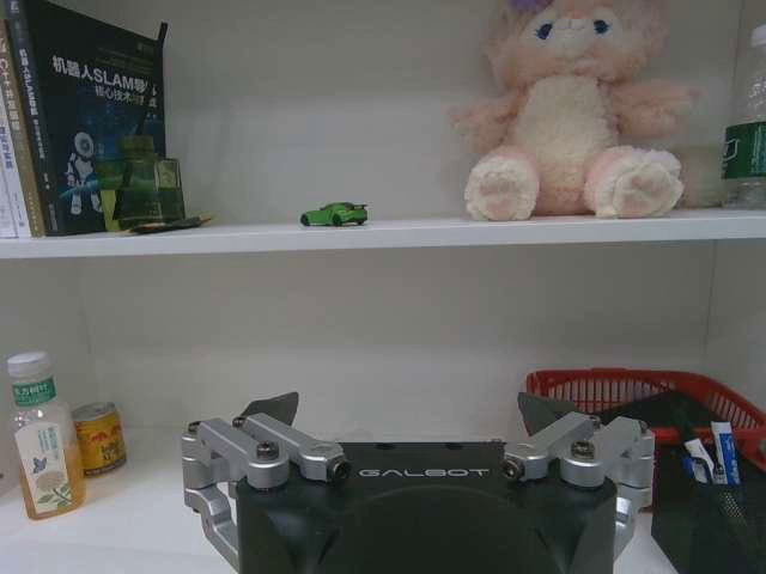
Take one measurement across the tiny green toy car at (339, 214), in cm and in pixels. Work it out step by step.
True size ~ 7.4 cm
Edges: (303, 214), (368, 214)
Size in pixels = 368 - 303 = 65 px
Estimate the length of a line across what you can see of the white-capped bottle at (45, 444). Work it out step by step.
True size ~ 20.7 cm
Edges: (28, 353), (59, 513)
Size in pixels = sqrt((59 - 28)**2 + (513 - 353)**2) = 163 px
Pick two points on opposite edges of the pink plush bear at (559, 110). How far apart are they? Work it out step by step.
True size ~ 23.6 cm
Edges: (459, 110), (688, 110)
Size in pixels = 688 - 459 = 229 px
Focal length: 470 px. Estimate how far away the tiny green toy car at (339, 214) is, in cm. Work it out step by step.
Distance = focal length * true size / size in pixels = 470 * 7.4 / 65 = 53.5 cm
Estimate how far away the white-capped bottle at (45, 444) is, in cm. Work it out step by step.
Distance = focal length * true size / size in pixels = 470 * 20.7 / 163 = 59.7 cm
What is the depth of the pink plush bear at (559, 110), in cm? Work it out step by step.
Distance = focal length * true size / size in pixels = 470 * 23.6 / 229 = 48.4 cm
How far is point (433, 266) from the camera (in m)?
0.68
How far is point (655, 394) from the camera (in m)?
0.66
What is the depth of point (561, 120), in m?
0.50
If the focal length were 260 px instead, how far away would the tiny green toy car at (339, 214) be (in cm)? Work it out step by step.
Distance = focal length * true size / size in pixels = 260 * 7.4 / 65 = 29.6 cm
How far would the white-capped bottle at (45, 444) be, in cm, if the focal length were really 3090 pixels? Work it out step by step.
Distance = focal length * true size / size in pixels = 3090 * 20.7 / 163 = 392.4 cm
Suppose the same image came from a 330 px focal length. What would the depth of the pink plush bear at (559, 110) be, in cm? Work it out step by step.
Distance = focal length * true size / size in pixels = 330 * 23.6 / 229 = 34.0 cm
